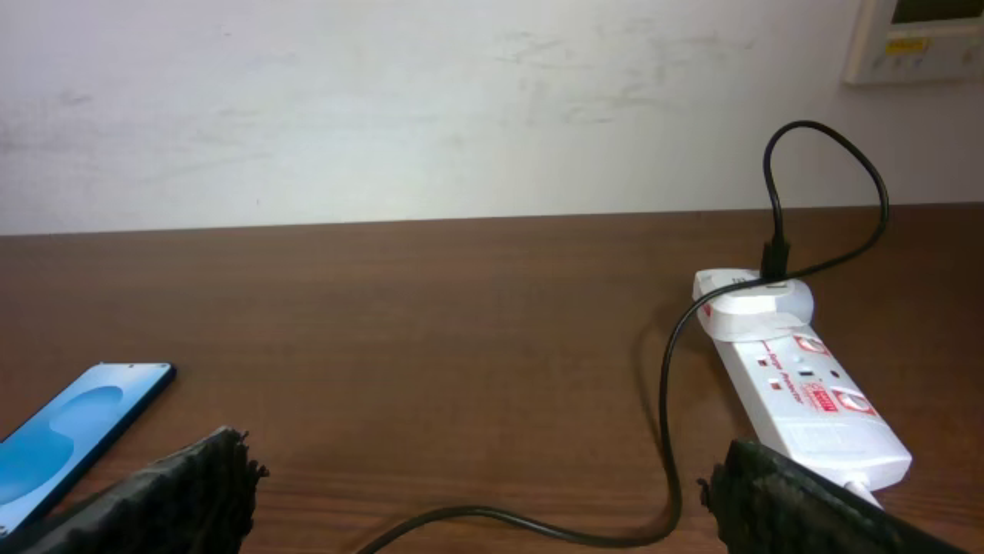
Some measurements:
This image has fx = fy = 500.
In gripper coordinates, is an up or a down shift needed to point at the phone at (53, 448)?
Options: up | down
down

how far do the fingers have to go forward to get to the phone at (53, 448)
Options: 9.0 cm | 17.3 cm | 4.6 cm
17.3 cm

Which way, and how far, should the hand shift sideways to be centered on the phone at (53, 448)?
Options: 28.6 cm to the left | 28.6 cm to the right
28.6 cm to the left

